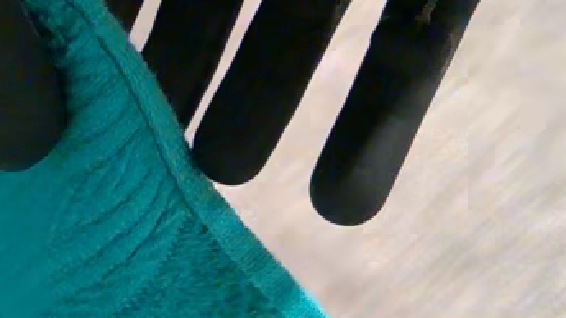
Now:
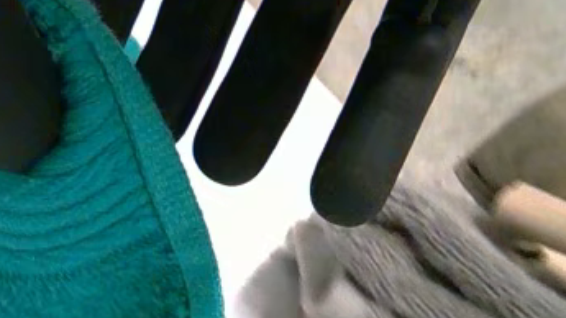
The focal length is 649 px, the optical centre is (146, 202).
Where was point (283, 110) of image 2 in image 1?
on the gripper
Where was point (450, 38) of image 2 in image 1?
on the gripper
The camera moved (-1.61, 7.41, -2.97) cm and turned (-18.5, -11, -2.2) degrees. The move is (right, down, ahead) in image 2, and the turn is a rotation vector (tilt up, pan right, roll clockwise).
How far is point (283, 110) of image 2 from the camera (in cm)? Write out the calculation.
Match in image 1: it moves with the camera, so can't triangulate
Estimated depth ≈ 13.5 cm
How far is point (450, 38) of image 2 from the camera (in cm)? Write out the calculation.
Match in image 1: it moves with the camera, so can't triangulate
Estimated depth ≈ 12.3 cm
